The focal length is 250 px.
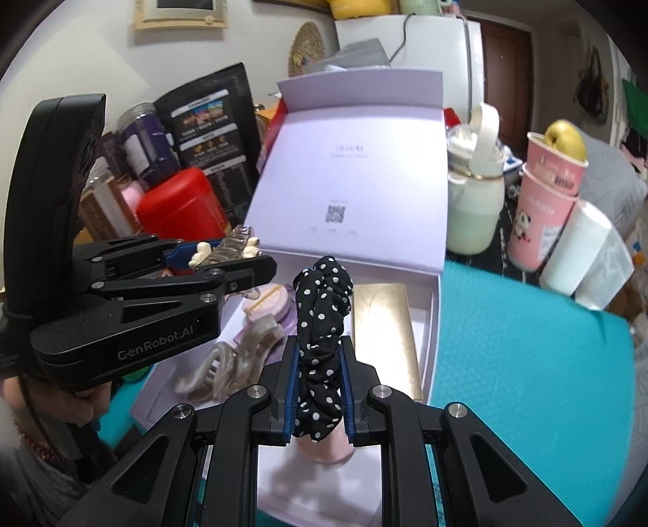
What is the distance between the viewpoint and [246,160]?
0.31 meters

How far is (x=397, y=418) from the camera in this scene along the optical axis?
6.3 centimetres

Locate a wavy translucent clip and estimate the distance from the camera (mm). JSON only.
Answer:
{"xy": [239, 356], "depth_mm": 196}

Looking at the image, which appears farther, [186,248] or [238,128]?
[238,128]

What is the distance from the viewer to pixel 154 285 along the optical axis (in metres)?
0.09

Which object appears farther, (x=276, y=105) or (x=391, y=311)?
(x=276, y=105)

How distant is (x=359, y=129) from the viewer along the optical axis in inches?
10.46

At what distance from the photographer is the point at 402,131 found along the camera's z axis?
0.808ft

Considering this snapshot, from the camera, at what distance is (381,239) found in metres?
0.23

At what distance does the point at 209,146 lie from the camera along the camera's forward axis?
0.29m

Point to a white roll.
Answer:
[574, 247]

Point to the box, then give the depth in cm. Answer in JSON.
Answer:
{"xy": [356, 170], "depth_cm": 25.3}

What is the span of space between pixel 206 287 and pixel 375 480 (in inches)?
7.32

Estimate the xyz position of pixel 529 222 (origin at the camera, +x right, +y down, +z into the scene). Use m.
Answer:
(0.258, -0.066, 0.219)

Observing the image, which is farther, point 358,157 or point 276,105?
point 276,105

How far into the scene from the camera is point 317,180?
0.871 feet

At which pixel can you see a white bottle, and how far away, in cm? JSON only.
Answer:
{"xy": [475, 202], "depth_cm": 23.2}

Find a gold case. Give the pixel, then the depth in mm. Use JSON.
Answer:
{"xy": [383, 323], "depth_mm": 177}

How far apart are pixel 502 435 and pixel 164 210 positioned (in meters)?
0.40

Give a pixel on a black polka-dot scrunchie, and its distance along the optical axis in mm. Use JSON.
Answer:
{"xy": [322, 320], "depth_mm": 114}

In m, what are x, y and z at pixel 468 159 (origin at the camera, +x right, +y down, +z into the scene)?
(0.159, -0.125, 0.209)

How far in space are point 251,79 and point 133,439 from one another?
75.4 cm

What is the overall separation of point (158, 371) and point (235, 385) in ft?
0.27
